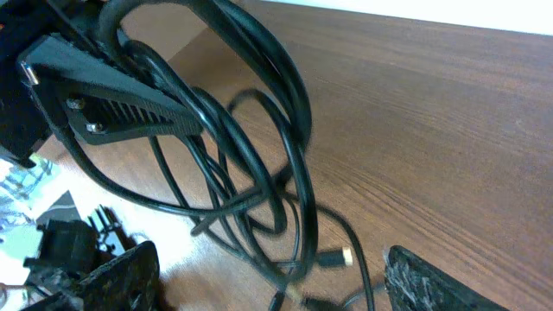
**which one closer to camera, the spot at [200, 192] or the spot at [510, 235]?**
spot at [510, 235]

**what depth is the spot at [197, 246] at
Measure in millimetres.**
477

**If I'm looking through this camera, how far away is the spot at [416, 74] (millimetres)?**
522

